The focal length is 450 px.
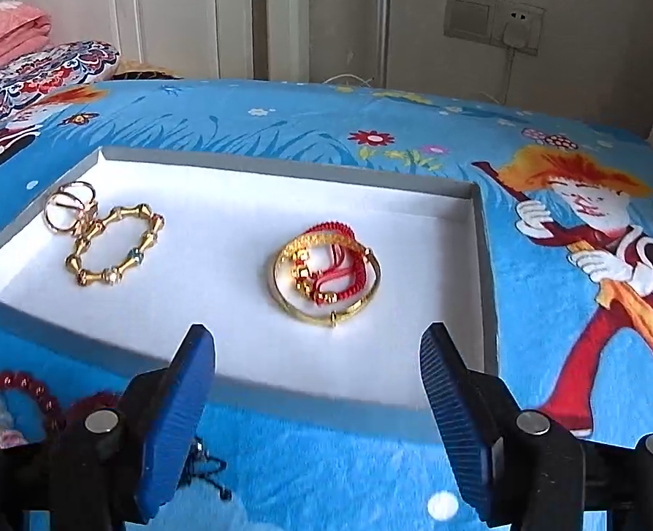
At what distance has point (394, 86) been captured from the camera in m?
0.819

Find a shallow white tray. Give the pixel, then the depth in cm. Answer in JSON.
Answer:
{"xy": [483, 269], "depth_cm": 23.4}

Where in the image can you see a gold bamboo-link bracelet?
(115, 247)

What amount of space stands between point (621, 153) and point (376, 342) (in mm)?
391

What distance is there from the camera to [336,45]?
0.815m

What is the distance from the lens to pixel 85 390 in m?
0.196

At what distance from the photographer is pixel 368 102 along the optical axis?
46.7 cm

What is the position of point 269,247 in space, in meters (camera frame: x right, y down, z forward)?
(-0.035, -0.011, 0.277)

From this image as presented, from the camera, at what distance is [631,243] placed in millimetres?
291

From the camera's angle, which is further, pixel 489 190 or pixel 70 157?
pixel 70 157

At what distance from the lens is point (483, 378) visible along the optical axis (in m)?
0.088

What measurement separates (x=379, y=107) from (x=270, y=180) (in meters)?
0.212

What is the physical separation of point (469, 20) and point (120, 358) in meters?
0.770

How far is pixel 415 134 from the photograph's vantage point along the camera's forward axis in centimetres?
41.6

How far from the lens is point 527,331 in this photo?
0.757ft

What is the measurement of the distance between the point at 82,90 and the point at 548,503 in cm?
64.6

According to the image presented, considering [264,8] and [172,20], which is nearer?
[264,8]

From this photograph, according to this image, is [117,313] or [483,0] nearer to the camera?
[117,313]

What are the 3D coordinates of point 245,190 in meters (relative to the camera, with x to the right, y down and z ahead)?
(-0.058, -0.052, 0.313)
